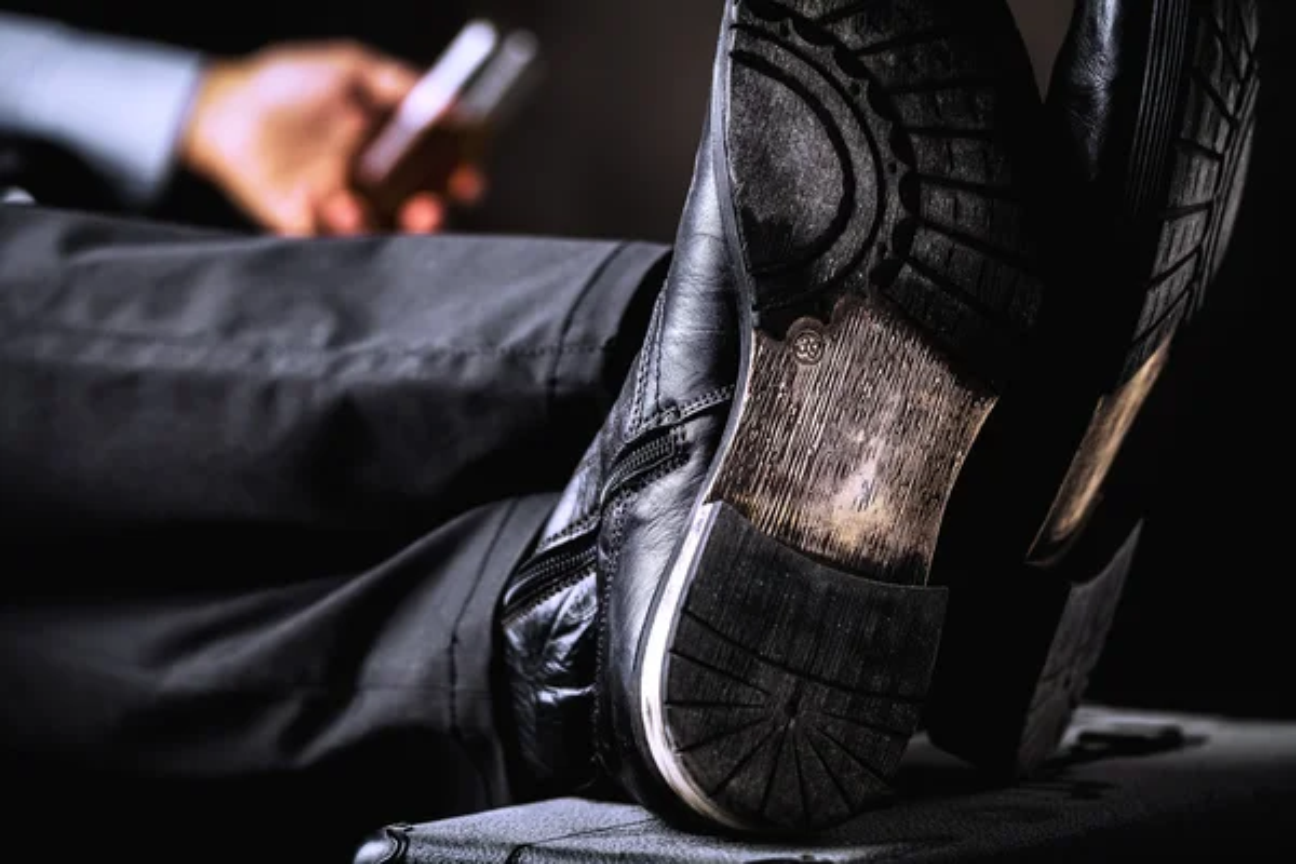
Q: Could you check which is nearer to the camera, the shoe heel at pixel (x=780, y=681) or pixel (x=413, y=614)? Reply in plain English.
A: The nearer to the camera, of the shoe heel at pixel (x=780, y=681) and pixel (x=413, y=614), is the shoe heel at pixel (x=780, y=681).
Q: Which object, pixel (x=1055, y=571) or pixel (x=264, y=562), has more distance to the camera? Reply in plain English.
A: Of pixel (x=1055, y=571) and pixel (x=264, y=562), the camera is farther from pixel (x=264, y=562).
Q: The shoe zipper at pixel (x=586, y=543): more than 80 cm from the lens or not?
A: no
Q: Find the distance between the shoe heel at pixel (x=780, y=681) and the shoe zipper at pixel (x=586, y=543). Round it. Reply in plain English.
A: The direct distance between the shoe heel at pixel (x=780, y=681) and the shoe zipper at pixel (x=586, y=543) works out to 9 cm.
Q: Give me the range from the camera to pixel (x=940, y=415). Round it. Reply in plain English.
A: Along the camera's viewing axis, pixel (x=940, y=415) is 51 cm out.
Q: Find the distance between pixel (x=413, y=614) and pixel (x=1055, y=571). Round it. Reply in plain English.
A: Going straight from pixel (x=413, y=614) to pixel (x=1055, y=571) covers 19 cm.
